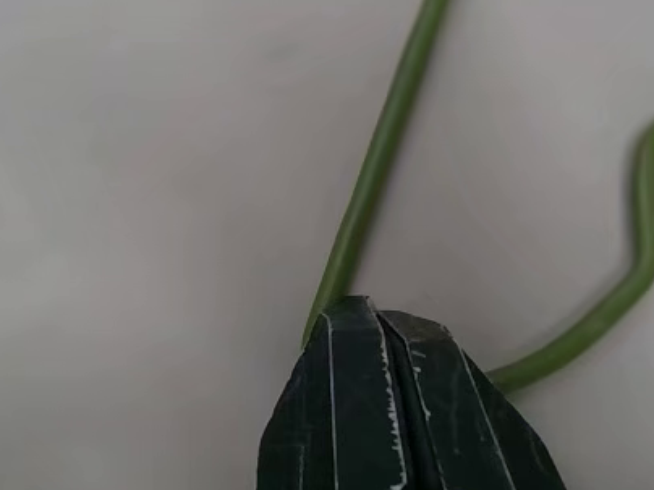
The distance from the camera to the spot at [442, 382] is 3 inches.
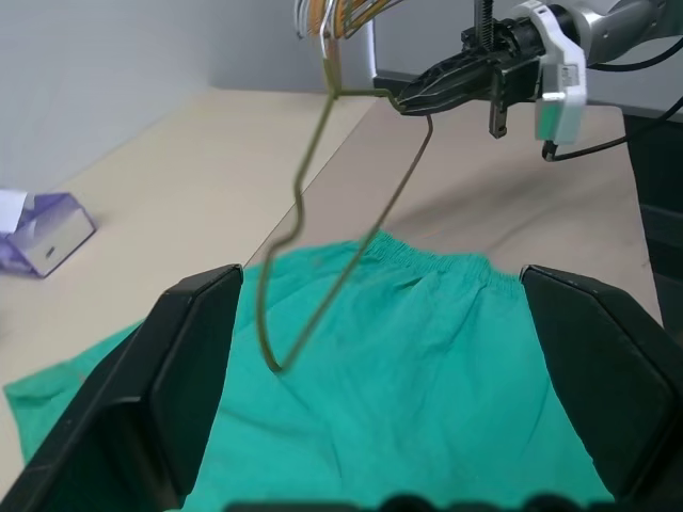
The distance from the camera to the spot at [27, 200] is 17 inches.
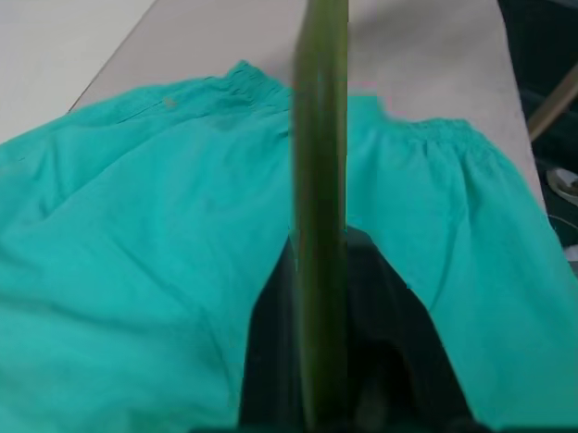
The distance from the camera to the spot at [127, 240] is 8 inches.
